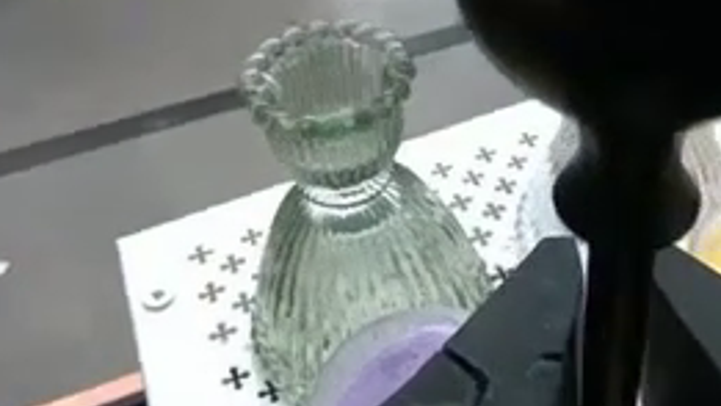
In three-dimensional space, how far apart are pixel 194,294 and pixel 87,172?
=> Measured point to point, pixel 194,294 and pixel 87,172 are 1667mm apart.
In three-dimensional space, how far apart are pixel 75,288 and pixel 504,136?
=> Measured point to point, pixel 75,288 and pixel 504,136 are 1478mm apart.
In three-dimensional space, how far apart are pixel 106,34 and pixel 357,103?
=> Measured point to point, pixel 106,34 and pixel 357,103 are 2093mm apart.
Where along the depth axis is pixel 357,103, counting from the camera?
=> The z-distance from the camera to pixel 357,103 is 209mm.
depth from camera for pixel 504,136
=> The scene depth at pixel 504,136 is 322mm.
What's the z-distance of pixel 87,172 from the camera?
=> The estimated depth of pixel 87,172 from the camera is 1884mm.
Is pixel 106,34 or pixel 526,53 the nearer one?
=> Of pixel 106,34 and pixel 526,53, the shallower in depth is pixel 526,53.
